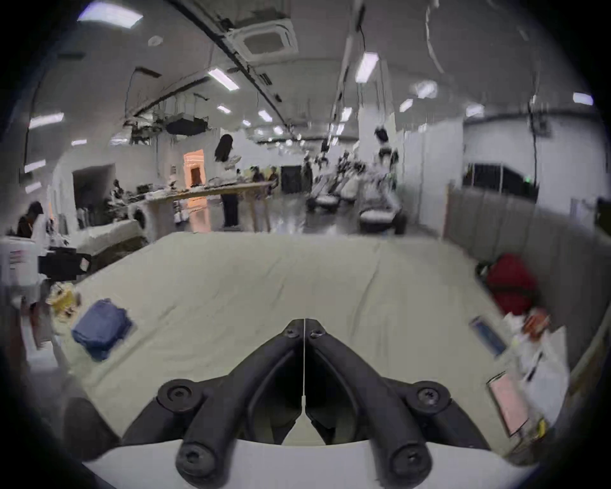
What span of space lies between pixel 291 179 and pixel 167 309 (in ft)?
25.687

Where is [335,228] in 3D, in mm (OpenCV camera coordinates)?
(493, -259, 2906)

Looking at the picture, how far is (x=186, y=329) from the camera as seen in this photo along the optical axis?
1.197 feet

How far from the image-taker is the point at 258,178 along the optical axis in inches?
241.47

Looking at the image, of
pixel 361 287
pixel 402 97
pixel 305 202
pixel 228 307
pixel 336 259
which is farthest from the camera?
pixel 402 97

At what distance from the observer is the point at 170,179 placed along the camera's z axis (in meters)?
5.900

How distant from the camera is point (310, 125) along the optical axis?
22.896 ft

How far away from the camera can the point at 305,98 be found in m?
6.287

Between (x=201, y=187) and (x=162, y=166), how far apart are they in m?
6.245

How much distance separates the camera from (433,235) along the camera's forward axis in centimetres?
251.4

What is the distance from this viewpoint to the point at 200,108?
597.6cm

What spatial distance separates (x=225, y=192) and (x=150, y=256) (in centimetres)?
120.4

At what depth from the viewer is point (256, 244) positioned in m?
0.951

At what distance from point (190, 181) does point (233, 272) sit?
812.4cm

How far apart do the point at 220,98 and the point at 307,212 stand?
7.164 m

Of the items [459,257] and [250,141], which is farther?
[250,141]

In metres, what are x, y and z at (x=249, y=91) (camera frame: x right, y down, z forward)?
(-2.370, -6.489, 5.587)

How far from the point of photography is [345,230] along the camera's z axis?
2.809m

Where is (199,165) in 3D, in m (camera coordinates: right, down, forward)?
(-4.425, -3.294, 6.249)

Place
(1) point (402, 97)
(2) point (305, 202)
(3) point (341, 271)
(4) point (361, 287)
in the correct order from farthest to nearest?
(1) point (402, 97) > (2) point (305, 202) > (3) point (341, 271) > (4) point (361, 287)

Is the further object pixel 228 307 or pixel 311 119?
pixel 311 119

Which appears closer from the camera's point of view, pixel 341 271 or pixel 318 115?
pixel 341 271

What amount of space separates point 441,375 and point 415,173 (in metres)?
3.656
